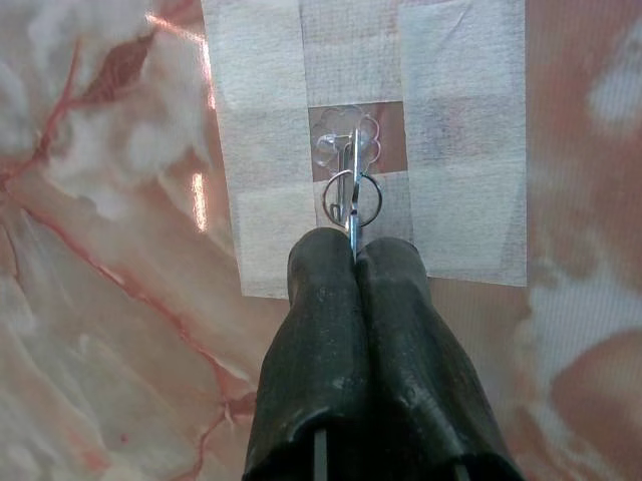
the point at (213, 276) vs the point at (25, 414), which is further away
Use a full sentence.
As for the point at (213, 276) and the point at (25, 414), the farther away is the point at (25, 414).
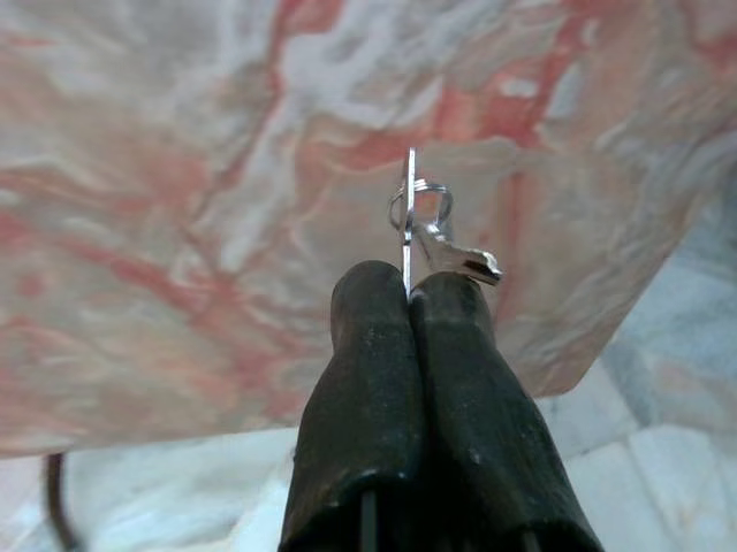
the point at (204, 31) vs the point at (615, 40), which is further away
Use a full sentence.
As for the point at (204, 31) and the point at (615, 40), the farther away is the point at (615, 40).
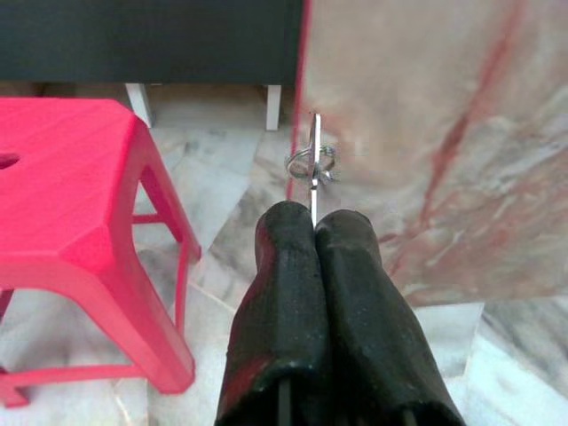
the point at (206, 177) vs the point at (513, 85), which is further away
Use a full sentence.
As for the point at (206, 177) and the point at (513, 85), the farther away is the point at (206, 177).
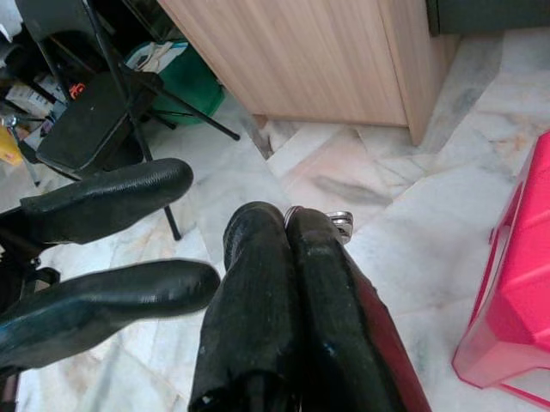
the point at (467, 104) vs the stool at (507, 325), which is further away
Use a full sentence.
As for the point at (467, 104) and the stool at (507, 325), the farther away is the point at (467, 104).
